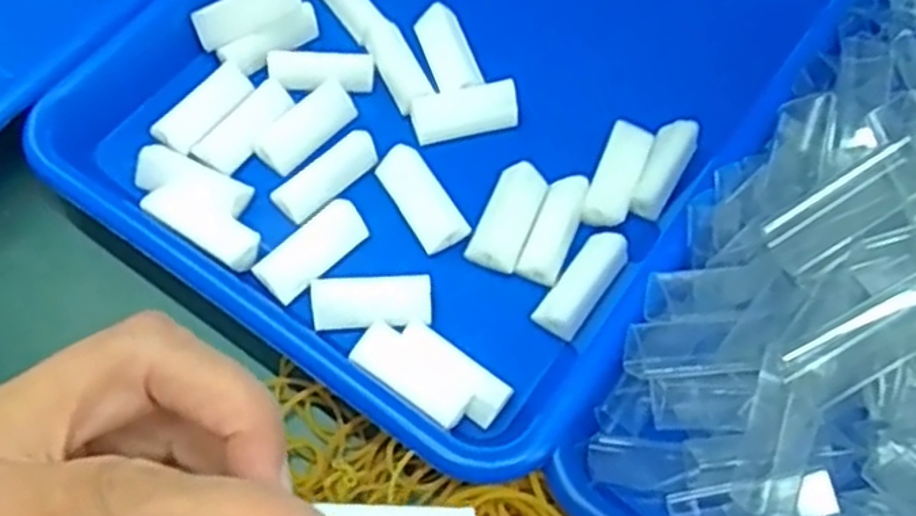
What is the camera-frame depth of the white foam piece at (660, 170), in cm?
37.0
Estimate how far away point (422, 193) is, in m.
0.350
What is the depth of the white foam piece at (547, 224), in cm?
35.6
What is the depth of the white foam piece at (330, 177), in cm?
35.9
